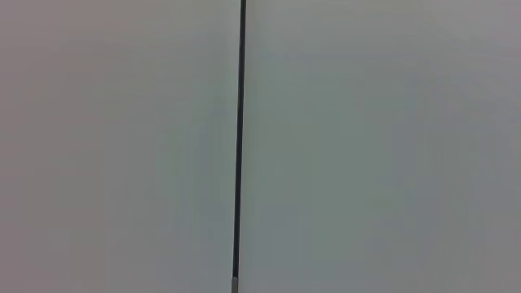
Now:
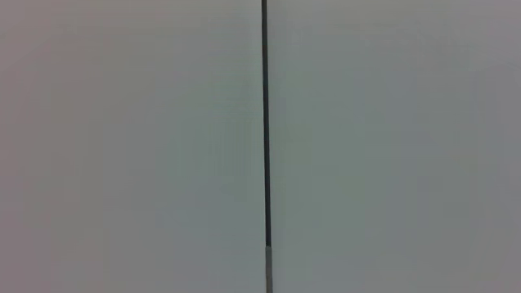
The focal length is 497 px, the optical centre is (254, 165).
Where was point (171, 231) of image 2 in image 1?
[133, 258]
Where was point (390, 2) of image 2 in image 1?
[368, 34]
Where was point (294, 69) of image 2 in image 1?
[269, 97]
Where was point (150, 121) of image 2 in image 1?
[118, 143]
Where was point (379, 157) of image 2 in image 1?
[353, 190]
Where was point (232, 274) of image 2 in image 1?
out of view
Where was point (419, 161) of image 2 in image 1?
[393, 195]
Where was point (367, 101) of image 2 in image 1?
[342, 132]
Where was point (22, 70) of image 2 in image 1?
out of view
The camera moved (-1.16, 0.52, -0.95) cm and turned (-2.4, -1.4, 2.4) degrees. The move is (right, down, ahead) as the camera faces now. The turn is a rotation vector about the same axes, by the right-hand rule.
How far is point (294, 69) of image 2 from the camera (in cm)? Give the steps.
Match in image 1: (269, 97)
Lens distortion: small
With the camera's turn undone = (269, 97) rotated by (2.4, 1.4, -2.4) degrees = (278, 75)
Shift in x = 278 - 294 = -16 px
Pixels from centre = 278 - 254 = 24 px
Depth = (focal length · move right - pixels from centre · move ahead) / shift = (497 · (-1.16) - 24 · (-0.95)) / (-16) = (-576.52 - (-22.8)) / (-16) = -553.72 / (-16) = 34.6 cm
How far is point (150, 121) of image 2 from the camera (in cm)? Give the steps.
Match in image 1: (118, 143)
Lens distortion: small
With the camera's turn undone = (118, 143) rotated by (2.4, 1.4, -2.4) degrees = (129, 128)
Shift in x = 129 - 150 = -21 px
Pixels from centre = 129 - 254 = -125 px
Depth = (focal length · move right - pixels from centre · move ahead) / shift = (497 · (-1.16) - (-125) · (-0.95)) / (-21) = (-576.52 - 118.75) / (-21) = -695.27 / (-21) = 33.1 cm
